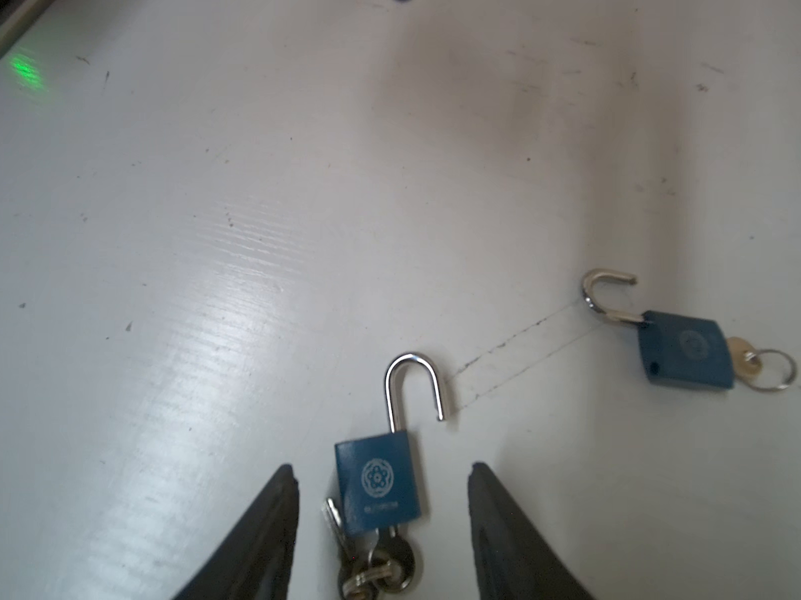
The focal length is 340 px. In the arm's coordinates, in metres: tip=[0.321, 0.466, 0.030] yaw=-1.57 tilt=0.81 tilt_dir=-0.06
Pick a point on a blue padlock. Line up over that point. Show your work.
Blue padlock: at (377, 485)
Going straight down, the gripper lands at: (377, 476)
Offset right in the picture ≈ 0.000 m
Offset up in the picture ≈ -0.003 m
Picture right, in the arm's axes = (cos(yaw), sin(yaw)) = (cos(-1.57), sin(-1.57)) = (0.001, -1.000)
Picture up, in the arm's axes = (-sin(yaw), cos(yaw)) = (1.000, 0.001)
Move = offset right · picture right + offset up · picture up = 0.000 · (0.001, -1.000) + (-0.003) · (1.000, 0.001) = (-0.003, 0.000) m
New position = tip + move = (0.321, 0.466) + (-0.003, 0.000) = (0.318, 0.466) m
Distance to move = √((-0.003)² + 0.000²) = 0.003 m
Lined up before moving (within 0.02 m)? 0.003 < 0.02, so yes
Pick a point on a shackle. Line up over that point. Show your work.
Shackle: at (413, 384)
Going straight down, the gripper lands at: (377, 476)
Offset right in the picture ≈ 0.014 m
Offset up in the picture ≈ 0.027 m
Picture right, in the arm's axes = (cos(yaw), sin(yaw)) = (cos(-1.57), sin(-1.57)) = (0.001, -1.000)
Picture up, in the arm's axes = (-sin(yaw), cos(yaw)) = (1.000, 0.001)
Move = offset right · picture right + offset up · picture up = 0.014 · (0.001, -1.000) + 0.027 · (1.000, 0.001) = (0.027, -0.014) m
New position = tip + move = (0.321, 0.466) + (0.027, -0.014) = (0.348, 0.452) m
Distance to move = √(0.027² + (-0.014)²) = 0.030 m
Lined up before moving (within 0.02 m)? 0.030 ≥ 0.02, so no
